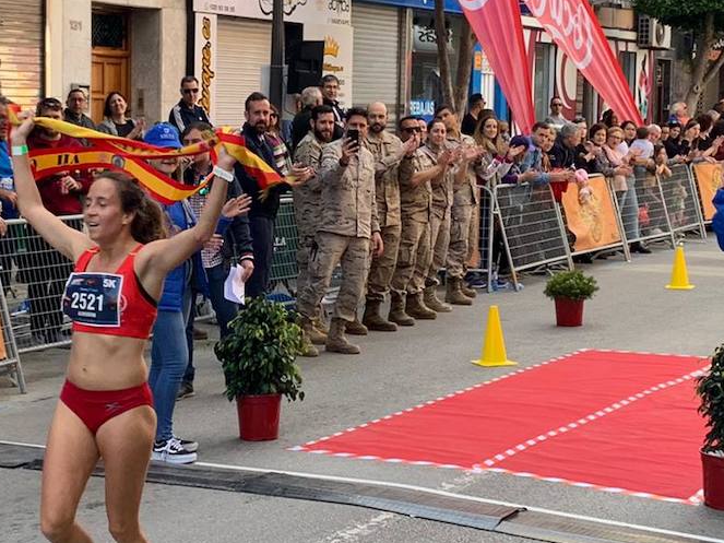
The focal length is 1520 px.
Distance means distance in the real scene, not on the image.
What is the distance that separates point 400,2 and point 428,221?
15.6 m

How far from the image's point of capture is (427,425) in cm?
927

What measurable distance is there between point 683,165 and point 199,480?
50.2 ft

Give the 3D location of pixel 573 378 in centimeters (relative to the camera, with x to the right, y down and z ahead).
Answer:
(151, 76, 1095)

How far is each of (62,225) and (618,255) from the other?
15.1 m

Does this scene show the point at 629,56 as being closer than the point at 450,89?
No

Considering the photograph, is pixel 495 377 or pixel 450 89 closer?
pixel 495 377

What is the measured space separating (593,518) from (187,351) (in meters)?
2.42

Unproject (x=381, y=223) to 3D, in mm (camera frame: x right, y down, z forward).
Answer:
(167, -412, 12998)

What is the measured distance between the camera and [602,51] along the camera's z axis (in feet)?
60.6

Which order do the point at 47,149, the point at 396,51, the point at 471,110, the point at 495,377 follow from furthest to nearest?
the point at 396,51 → the point at 471,110 → the point at 495,377 → the point at 47,149

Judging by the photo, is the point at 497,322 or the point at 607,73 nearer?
the point at 497,322

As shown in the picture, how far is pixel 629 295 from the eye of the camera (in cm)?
1584

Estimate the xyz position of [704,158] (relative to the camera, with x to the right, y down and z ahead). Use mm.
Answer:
(5111, -1681, 22778)

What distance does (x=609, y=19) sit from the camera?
37774 millimetres

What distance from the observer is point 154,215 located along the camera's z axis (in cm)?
554

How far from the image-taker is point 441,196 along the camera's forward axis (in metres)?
14.1

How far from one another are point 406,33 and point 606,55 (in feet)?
36.3

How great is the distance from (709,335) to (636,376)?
87.9 inches

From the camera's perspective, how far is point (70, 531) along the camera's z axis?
203 inches

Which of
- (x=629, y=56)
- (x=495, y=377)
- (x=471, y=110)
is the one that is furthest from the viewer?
(x=629, y=56)

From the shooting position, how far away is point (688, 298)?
51.0 ft

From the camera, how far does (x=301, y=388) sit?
9995mm
